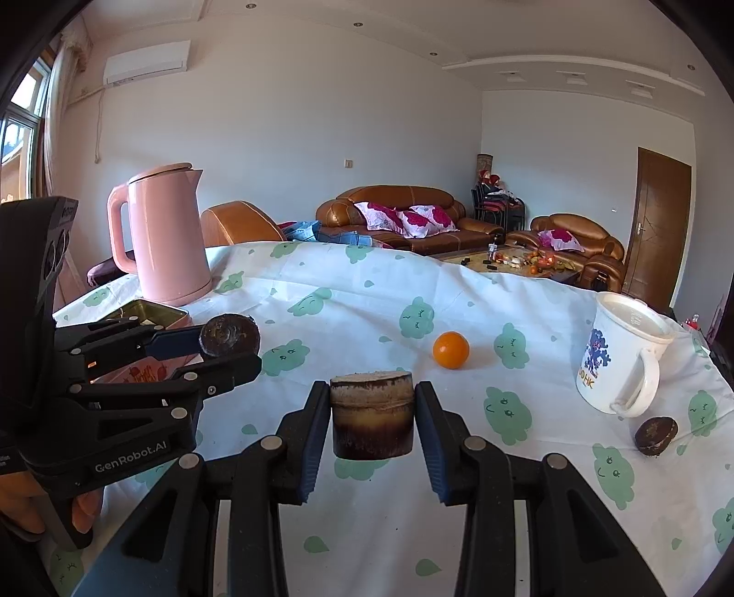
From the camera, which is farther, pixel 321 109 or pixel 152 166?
pixel 321 109

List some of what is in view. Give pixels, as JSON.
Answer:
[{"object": "mug", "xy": [617, 353]}]

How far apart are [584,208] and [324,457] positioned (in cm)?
430.6

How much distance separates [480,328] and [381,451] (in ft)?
0.85

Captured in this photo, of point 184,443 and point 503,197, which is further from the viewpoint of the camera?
point 503,197

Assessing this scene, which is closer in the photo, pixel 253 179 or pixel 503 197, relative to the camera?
pixel 253 179

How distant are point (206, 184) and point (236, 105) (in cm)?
78.6

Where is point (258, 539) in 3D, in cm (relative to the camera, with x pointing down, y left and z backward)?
(4.7, 2.4, -4.2)

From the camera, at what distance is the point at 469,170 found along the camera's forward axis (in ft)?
12.61

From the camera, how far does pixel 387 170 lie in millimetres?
3009

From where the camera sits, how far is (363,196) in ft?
8.76

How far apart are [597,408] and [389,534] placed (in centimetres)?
22.9

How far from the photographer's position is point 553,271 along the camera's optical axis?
1698 mm

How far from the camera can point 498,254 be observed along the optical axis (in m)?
1.84

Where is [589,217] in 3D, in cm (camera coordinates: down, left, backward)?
(-135.2, -300.5, -282.7)

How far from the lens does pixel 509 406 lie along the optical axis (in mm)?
215

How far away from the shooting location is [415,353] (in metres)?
0.29

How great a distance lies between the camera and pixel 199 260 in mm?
406
